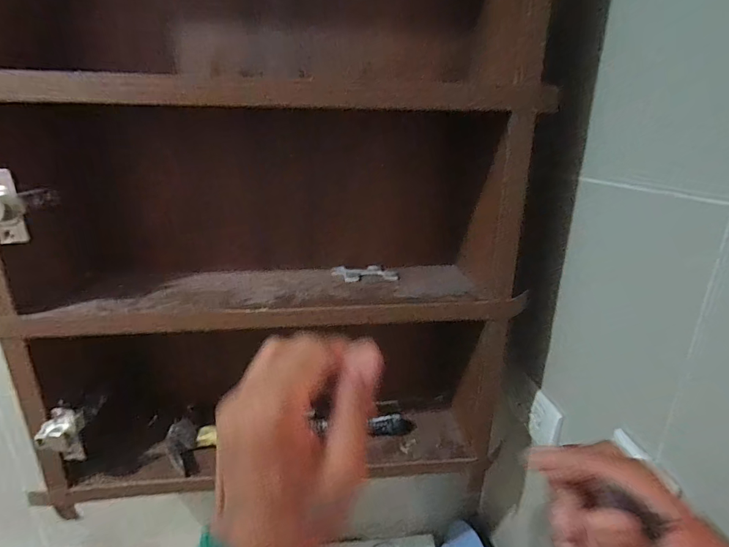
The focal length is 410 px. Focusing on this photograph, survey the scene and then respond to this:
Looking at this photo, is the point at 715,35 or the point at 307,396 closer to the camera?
the point at 307,396

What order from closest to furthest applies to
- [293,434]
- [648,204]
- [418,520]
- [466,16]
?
[293,434] < [648,204] < [466,16] < [418,520]

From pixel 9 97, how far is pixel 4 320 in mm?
200

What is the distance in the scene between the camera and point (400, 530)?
717 millimetres

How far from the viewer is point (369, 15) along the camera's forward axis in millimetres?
449

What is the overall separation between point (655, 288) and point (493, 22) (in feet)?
0.919

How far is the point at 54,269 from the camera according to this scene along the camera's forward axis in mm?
459

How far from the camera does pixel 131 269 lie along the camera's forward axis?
1.647ft

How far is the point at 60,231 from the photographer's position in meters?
0.456

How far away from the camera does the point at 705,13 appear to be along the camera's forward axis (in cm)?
29.0

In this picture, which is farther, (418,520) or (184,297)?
(418,520)

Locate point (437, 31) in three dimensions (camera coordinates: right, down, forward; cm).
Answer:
(7.7, -25.5, 42.9)

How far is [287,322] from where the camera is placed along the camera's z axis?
0.395 metres

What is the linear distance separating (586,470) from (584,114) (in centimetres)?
35.1

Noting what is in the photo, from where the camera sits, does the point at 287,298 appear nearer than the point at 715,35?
No

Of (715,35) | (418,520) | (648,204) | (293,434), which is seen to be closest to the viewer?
(293,434)

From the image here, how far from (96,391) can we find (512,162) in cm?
52.6

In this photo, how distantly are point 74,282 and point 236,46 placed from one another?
326mm

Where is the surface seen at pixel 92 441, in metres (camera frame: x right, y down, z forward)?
(-0.314, 0.194, 0.469)

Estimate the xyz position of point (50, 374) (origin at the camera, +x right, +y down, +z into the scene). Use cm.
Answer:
(-34.8, 11.1, 45.0)

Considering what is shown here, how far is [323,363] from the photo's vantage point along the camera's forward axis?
225mm

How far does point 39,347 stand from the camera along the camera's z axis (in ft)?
1.464

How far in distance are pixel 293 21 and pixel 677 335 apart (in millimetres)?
481
